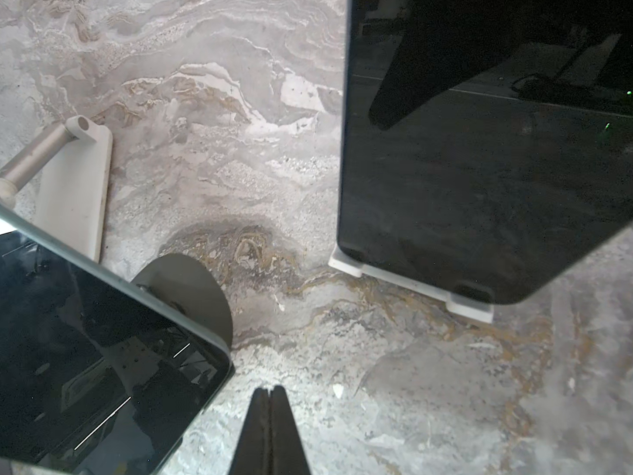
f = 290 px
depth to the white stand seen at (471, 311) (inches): 5.1
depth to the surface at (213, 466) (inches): 5.8
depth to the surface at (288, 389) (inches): 5.9
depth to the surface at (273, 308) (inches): 6.3
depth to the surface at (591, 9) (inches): 2.1
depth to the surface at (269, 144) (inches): 7.2
